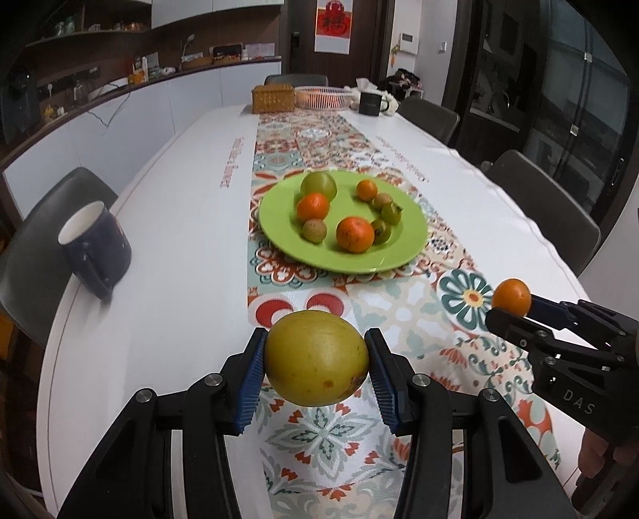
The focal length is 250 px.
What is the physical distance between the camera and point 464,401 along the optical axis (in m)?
0.064

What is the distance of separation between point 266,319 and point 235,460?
0.129m

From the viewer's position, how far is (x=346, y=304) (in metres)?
0.235

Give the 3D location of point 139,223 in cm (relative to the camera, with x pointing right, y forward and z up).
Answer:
(-28.1, 30.9, 7.5)

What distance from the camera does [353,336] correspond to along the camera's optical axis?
0.101 metres

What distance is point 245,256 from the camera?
271mm

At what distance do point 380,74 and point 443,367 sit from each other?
2.463m

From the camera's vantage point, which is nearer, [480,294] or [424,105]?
[480,294]

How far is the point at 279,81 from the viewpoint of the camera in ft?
3.446

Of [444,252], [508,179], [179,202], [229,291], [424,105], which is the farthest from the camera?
[424,105]

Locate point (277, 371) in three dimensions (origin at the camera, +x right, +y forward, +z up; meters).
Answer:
(-0.016, 0.093, -0.040)

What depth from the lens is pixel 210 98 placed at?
1.390 meters

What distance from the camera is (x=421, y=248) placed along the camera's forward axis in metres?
0.262

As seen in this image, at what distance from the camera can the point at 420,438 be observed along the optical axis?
0.050m

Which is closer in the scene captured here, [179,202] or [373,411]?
[373,411]

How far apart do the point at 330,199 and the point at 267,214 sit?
0.086m

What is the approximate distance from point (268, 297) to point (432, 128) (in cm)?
87.7

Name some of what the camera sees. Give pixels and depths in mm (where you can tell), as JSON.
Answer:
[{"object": "yellow-green round fruit", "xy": [316, 357], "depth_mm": 91}, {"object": "dark blue mug", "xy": [93, 249]}, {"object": "green plate", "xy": [279, 236], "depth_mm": 268}, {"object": "white basket", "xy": [322, 96], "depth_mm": 767}, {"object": "wicker box", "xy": [272, 98], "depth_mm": 717}, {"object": "black mug", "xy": [370, 103], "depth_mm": 759}]
